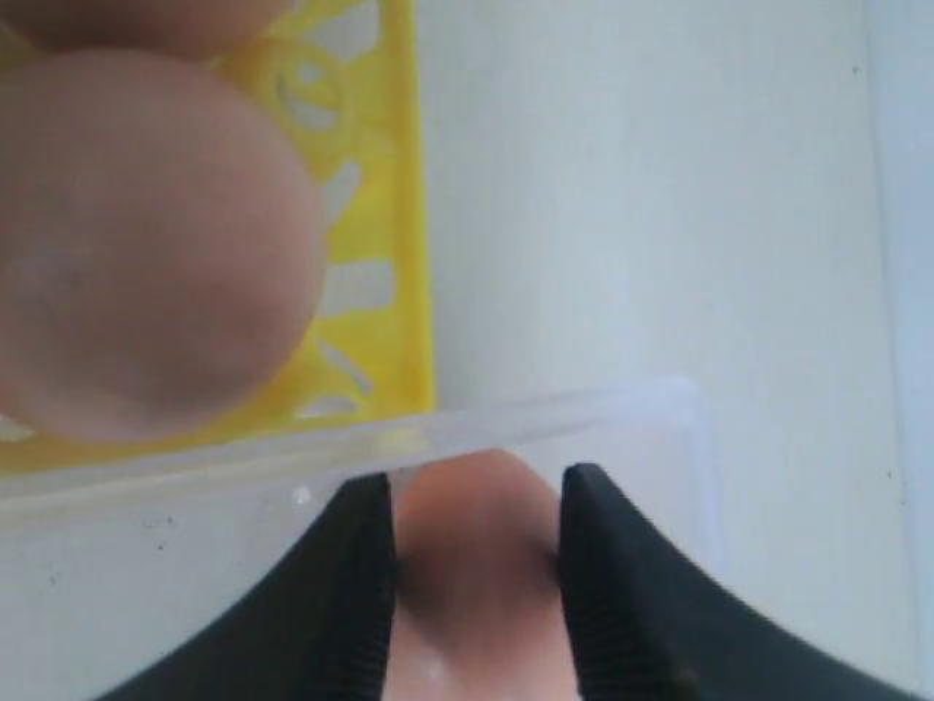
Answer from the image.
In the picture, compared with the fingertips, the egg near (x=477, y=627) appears lower.
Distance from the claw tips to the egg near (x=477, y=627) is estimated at 2 centimetres.
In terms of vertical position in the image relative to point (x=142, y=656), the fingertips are further up.
